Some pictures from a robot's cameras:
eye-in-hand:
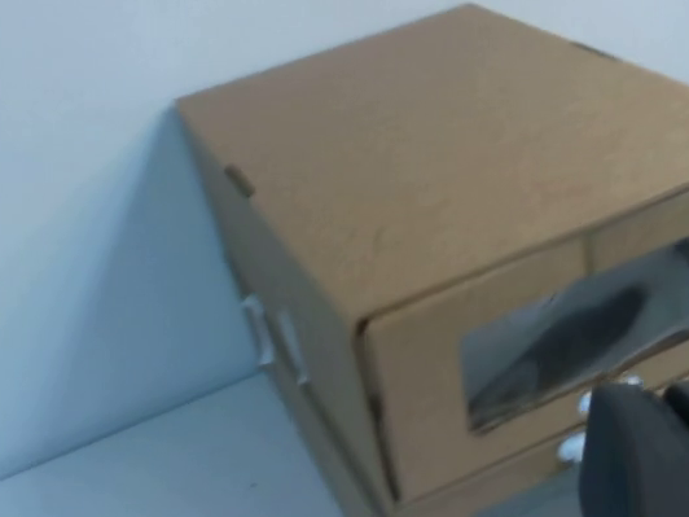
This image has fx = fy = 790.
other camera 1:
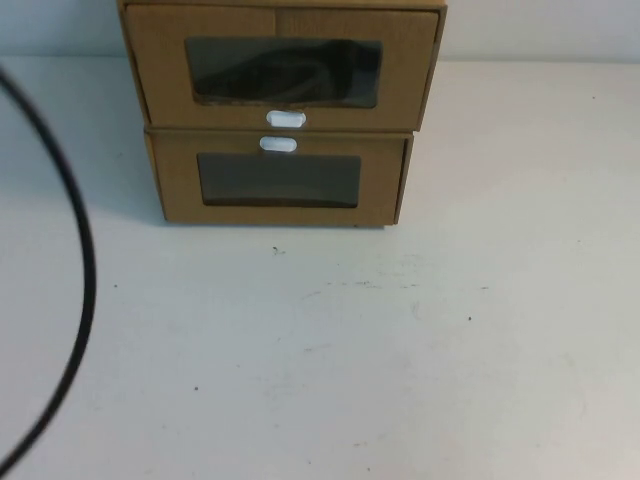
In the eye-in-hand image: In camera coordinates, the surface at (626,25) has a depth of 78.3 cm.
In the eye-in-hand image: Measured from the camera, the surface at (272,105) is 64.2 cm away.
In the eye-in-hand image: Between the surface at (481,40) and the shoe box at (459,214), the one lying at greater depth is the surface at (481,40).
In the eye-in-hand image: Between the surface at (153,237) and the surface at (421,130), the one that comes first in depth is the surface at (421,130).
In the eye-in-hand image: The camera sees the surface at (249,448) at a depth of 73.8 cm.
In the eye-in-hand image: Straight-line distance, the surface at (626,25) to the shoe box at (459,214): 44.2 cm.
